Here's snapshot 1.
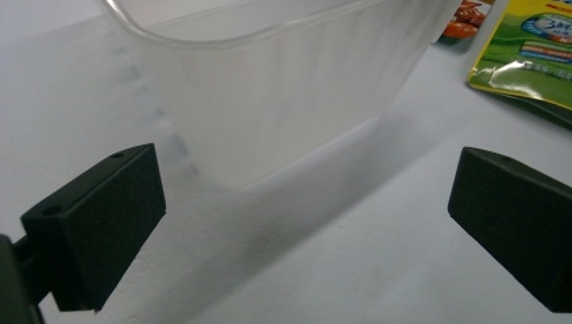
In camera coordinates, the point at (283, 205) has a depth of 148 millimeters.
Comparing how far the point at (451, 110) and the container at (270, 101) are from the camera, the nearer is the container at (270, 101).
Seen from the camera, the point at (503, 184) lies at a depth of 74 millimeters.
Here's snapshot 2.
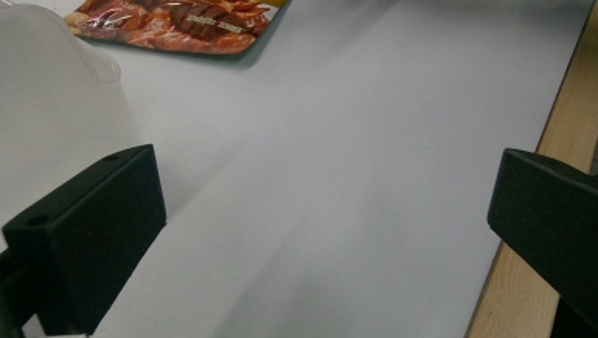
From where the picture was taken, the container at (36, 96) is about 113 millimeters away.
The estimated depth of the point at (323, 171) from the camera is 177 millimeters.
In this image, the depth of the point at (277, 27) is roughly 263 millimeters.
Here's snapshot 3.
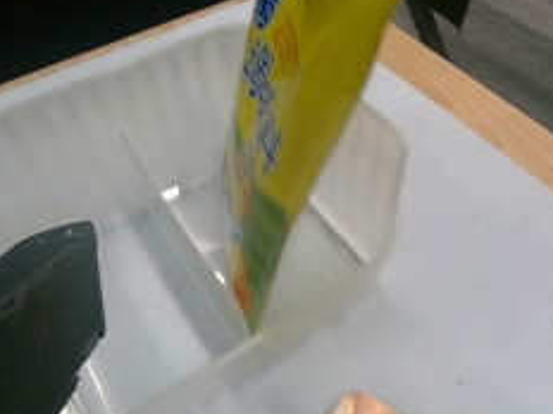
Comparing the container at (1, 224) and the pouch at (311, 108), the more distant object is the container.
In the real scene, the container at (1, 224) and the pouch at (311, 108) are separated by 201 millimeters, point to point.
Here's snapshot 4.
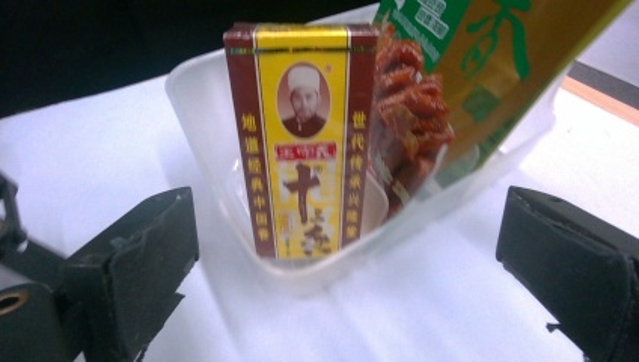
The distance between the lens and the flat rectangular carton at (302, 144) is 146 millimeters.
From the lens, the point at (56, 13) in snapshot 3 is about 1173 millimeters away.
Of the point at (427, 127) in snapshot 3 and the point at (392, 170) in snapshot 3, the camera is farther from the point at (427, 127) in snapshot 3.
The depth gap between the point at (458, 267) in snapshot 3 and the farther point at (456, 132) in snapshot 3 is 67 millimeters.
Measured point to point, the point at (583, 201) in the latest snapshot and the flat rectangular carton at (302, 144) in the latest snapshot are 221 millimeters apart.
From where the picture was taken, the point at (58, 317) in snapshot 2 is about 60 millimeters away.
